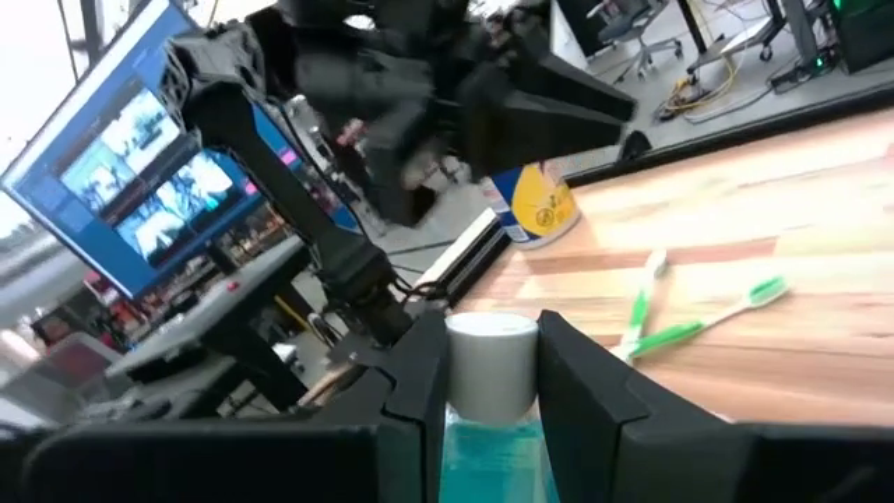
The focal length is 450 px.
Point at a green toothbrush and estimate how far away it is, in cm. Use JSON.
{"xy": [771, 288], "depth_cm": 33.1}
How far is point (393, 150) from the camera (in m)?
0.195
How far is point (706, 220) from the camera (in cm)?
46.4
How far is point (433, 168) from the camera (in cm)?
23.0
